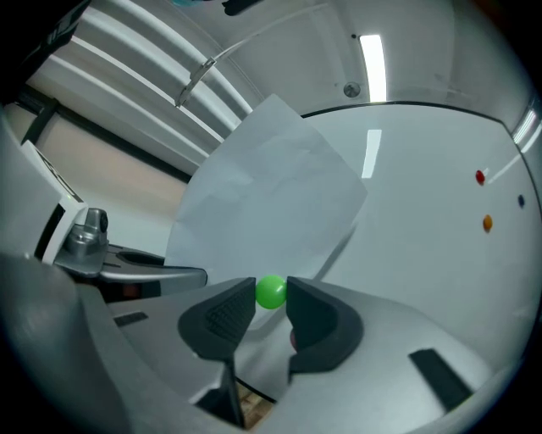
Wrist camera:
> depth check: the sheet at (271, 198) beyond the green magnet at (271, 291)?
Yes
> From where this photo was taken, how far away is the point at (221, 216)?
14.5cm
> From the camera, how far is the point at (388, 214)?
19.5cm
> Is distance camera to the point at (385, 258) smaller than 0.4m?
Yes
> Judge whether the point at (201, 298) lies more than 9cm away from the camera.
No
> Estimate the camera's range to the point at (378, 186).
21.6cm
